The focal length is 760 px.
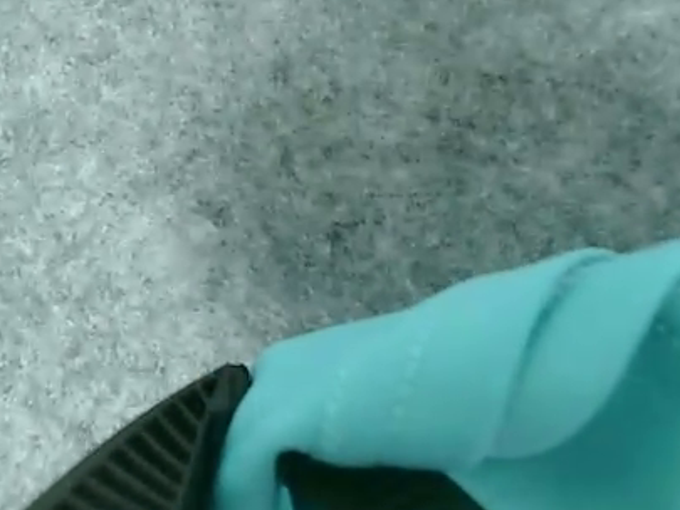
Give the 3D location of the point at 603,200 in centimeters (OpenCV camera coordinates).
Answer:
(4.9, -1.0, 14.6)

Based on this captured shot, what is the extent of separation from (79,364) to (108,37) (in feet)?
0.228

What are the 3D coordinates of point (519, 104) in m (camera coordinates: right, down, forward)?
(0.034, -0.028, 0.146)

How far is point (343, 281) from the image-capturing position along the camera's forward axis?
15.3 centimetres

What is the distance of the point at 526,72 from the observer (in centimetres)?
14.6

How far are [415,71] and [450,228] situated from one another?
31mm

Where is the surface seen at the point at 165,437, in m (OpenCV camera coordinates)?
(-0.026, 0.027, 0.110)

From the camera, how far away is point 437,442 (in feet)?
0.333

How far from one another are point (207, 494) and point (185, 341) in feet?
0.168

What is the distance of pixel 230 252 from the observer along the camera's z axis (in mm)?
155

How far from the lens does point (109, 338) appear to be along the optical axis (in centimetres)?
16.0

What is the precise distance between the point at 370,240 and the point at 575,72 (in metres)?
0.049

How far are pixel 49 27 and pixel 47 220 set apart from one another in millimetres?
41

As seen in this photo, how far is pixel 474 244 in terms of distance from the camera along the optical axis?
0.149 meters

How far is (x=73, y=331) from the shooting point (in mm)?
161

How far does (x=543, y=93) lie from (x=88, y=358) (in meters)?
0.107

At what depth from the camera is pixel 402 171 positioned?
0.150 metres

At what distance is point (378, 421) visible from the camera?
0.102 meters
